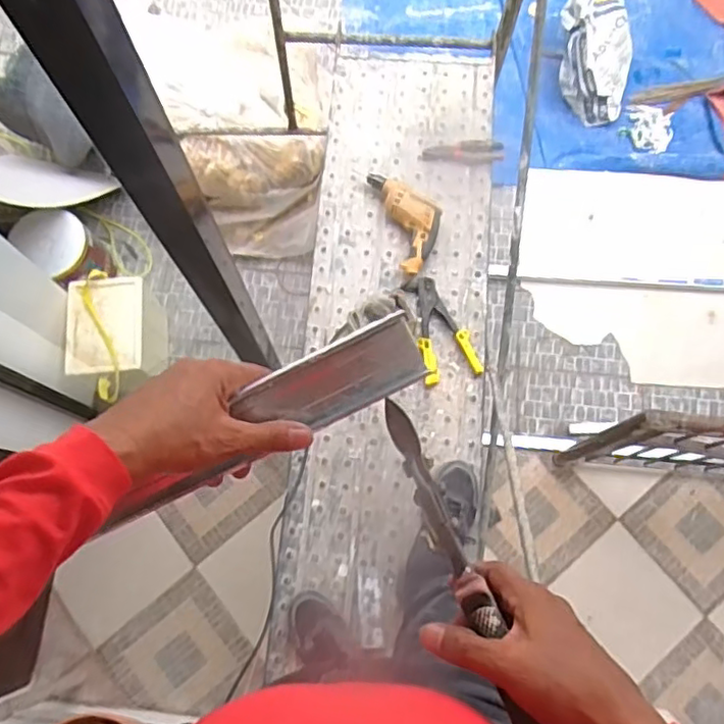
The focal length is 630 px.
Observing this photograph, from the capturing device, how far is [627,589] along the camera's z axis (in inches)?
86.52

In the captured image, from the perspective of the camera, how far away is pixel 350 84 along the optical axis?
1695 mm

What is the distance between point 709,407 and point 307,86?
2.06 m

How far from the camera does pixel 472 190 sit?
1.56m

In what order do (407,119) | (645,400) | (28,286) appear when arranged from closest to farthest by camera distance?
(407,119) → (28,286) → (645,400)

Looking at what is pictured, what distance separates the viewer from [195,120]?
2.31 meters

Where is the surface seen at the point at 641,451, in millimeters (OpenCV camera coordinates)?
(918, 293, 2063)

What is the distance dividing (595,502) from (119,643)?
1.74 meters

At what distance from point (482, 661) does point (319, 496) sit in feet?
3.38

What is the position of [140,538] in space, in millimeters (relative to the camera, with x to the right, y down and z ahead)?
(-782, 624, 2218)

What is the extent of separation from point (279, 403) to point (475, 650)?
0.20 meters

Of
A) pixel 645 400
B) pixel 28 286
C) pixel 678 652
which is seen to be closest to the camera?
pixel 28 286

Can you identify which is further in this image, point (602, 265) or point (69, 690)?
point (602, 265)

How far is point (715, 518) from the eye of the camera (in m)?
2.25

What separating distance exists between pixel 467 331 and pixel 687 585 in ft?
4.75

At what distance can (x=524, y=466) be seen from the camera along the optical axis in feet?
7.58

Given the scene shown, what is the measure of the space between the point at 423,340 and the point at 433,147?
51.8 cm

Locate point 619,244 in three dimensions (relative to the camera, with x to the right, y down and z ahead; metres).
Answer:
(1.054, -0.482, 2.574)

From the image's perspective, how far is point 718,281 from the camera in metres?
2.44

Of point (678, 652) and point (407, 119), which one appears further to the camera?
point (678, 652)

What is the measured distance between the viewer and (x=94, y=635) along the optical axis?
2.16m

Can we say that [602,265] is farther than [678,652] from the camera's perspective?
Yes

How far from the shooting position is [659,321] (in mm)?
2452
